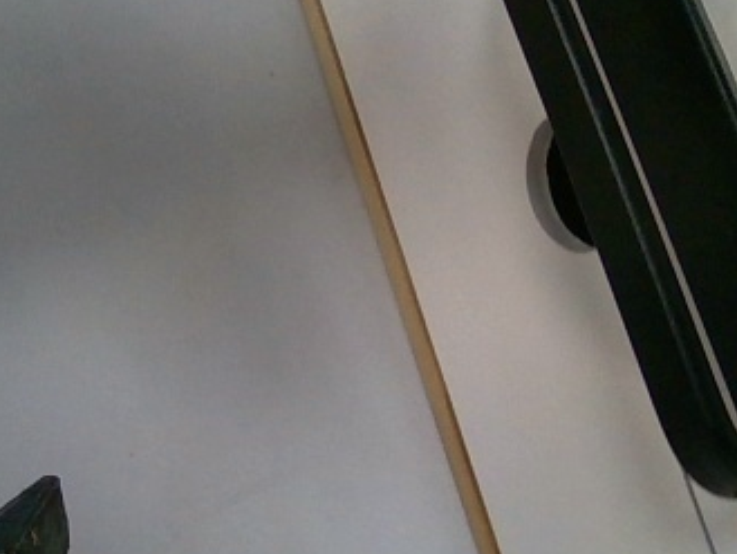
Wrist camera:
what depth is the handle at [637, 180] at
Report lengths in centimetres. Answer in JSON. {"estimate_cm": 18.6}
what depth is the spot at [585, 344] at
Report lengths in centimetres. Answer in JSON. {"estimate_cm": 25.4}
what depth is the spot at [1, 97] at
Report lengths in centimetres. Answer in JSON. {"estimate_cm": 31.2}
